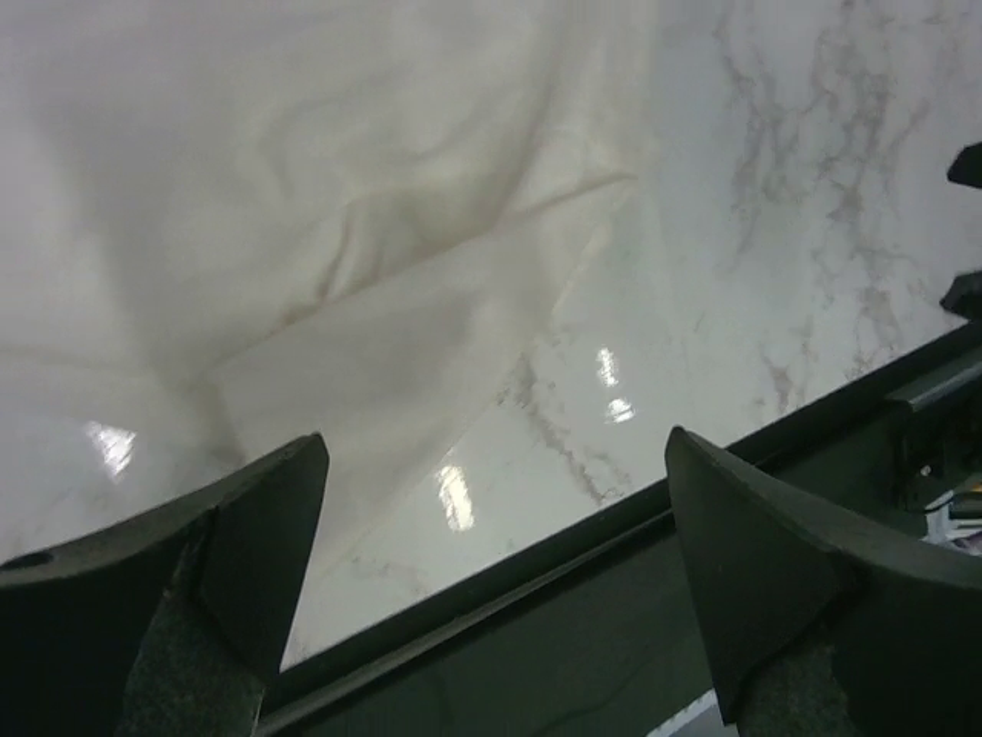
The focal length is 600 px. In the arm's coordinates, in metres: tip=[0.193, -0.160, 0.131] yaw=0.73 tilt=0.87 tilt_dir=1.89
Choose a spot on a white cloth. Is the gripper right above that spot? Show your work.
White cloth: at (292, 218)
Spot straight below the gripper: (377, 390)
Offset right in the picture ≈ -0.033 m
Offset up in the picture ≈ 0.070 m
Picture right, in the arm's axes = (cos(yaw), sin(yaw)) = (cos(0.73), sin(0.73)) = (0.745, 0.667)
Picture up, in the arm's axes = (-sin(yaw), cos(yaw)) = (-0.667, 0.745)
Move = offset right · picture right + offset up · picture up = -0.033 · (0.745, 0.667) + 0.070 · (-0.667, 0.745) = (-0.071, 0.030) m
Target = tip + move = (0.193, -0.160) + (-0.071, 0.030) = (0.122, -0.130) m
Distance to move = √((-0.071)² + 0.030²) = 0.077 m
Lined up (within 0.02 m)? 0.077 ≥ 0.02, so no
